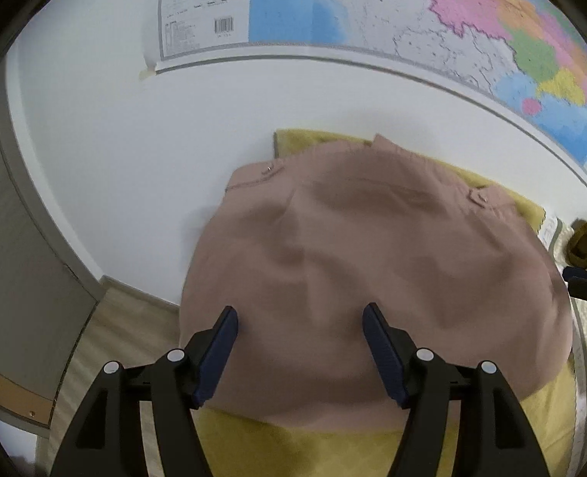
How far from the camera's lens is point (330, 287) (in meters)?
0.144

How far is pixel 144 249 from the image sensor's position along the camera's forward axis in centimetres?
58.2

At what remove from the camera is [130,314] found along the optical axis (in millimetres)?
815

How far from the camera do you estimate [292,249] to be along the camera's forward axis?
0.164m

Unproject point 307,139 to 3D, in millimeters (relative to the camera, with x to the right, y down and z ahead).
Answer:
(16, -121, 270)

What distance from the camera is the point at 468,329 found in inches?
4.61

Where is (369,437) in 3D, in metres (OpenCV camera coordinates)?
(0.045, 0.119, 0.098)

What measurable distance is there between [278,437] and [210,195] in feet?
1.211

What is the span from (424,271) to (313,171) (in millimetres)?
140

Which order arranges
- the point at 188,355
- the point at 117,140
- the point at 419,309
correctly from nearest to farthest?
the point at 188,355
the point at 419,309
the point at 117,140

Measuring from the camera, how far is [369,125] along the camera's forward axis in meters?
0.251

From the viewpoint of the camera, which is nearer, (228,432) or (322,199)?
(228,432)

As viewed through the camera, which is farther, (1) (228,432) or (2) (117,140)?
(2) (117,140)

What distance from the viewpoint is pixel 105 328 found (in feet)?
2.496

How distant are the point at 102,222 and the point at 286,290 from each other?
69.1cm

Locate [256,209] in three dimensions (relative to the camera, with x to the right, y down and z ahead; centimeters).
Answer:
(-3.1, -2.5, 20.0)

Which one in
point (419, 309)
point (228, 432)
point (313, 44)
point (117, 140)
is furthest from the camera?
point (117, 140)

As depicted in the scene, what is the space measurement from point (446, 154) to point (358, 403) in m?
0.291

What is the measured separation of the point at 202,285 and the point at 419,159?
25.1 cm

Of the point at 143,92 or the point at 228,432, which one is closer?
the point at 228,432

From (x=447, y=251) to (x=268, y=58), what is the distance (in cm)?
27.2

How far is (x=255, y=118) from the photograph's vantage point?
27.5 cm

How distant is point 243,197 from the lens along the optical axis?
22.1 centimetres
